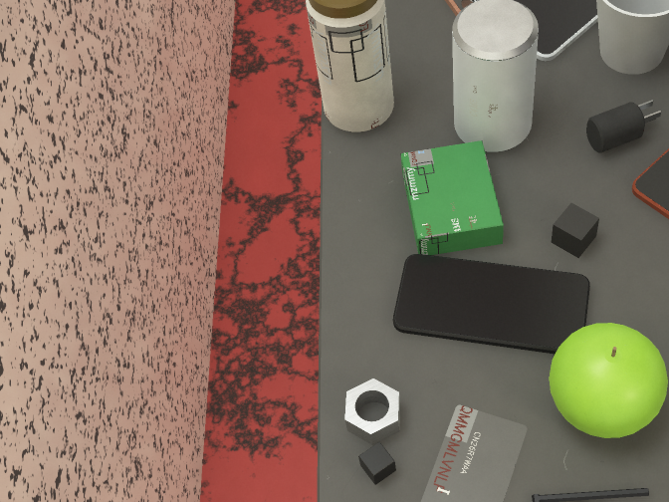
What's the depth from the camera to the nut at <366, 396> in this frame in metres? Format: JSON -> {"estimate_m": 0.822}
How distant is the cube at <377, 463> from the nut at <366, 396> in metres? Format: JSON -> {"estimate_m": 0.056}
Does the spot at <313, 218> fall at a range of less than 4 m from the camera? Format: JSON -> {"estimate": true}
